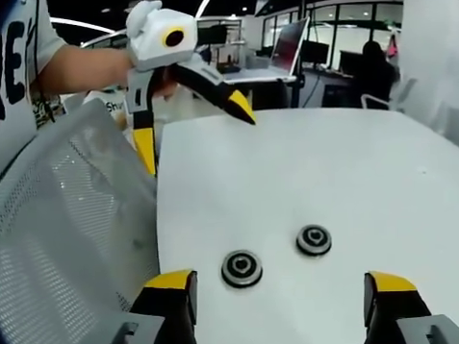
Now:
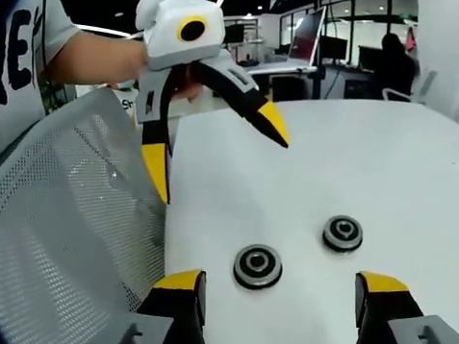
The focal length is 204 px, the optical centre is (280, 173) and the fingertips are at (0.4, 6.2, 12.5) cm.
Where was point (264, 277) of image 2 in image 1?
[248, 277]
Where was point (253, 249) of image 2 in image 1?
[238, 254]
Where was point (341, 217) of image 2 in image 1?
[312, 226]
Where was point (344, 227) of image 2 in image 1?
[315, 234]
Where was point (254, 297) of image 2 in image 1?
[239, 296]
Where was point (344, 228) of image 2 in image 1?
[314, 235]
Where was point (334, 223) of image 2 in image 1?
[306, 231]
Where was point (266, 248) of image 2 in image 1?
[248, 253]
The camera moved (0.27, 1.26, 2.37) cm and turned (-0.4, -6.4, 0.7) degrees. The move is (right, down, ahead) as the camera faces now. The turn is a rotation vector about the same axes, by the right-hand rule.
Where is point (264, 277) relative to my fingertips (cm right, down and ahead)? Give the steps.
Same point in image 1: (248, 277)
Lens distortion: too large to triangulate
Depth ≈ 15.4 cm
Right of the camera ≈ -1.3 cm
Down from the camera ≈ 8.7 cm
From the fingertips = (right, down, depth) − fingertips = (-1.3, 8.7, 15.4) − (0.4, 6.2, 12.5) = (-1.7, 2.5, 2.9) cm
Is that point where the fingertips would close? no
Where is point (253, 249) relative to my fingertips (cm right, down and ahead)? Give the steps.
Same point in image 1: (238, 254)
Lens distortion: small
Corrected for the turn = (238, 254) rotated by (0.4, 6.4, -0.7) degrees = (262, 251)
Parallax in x = 262 − 253 = 9 px, too small to triangulate
Depth ≈ 17.7 cm
Right of the camera ≈ -2.5 cm
Down from the camera ≈ 7.0 cm
From the fingertips = (right, down, depth) − fingertips = (-2.5, 7.0, 17.7) − (0.4, 6.2, 12.5) = (-2.9, 0.8, 5.2) cm
Is that point where the fingertips would close? no
